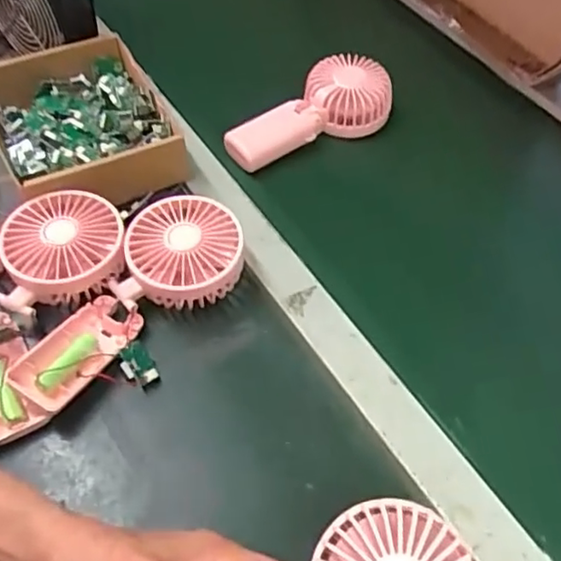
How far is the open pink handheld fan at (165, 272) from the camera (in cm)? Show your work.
Opposite edges: (8, 379), (237, 219)
Actual size ~ 21.0 cm
Size in the image = sqrt((237 - 8)**2 + (379 - 219)**2) = 279 px
Focal length ~ 600 px
Distance from the camera = focal length * actual size / size in the image = 600 * 21.0 / 279 = 45.2 cm
